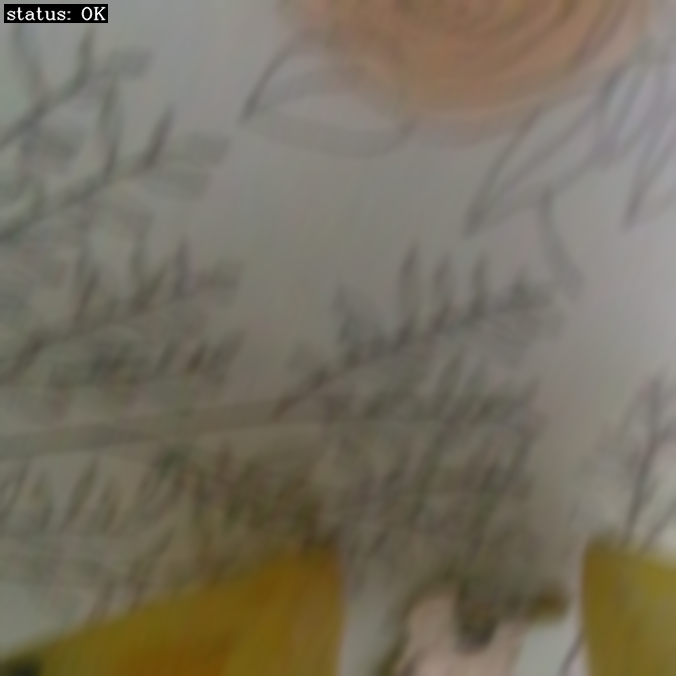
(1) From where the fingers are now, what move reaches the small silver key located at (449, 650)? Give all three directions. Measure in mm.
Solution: Left by 1 millimeter, down by 12 millimeters, back by 0 millimeters
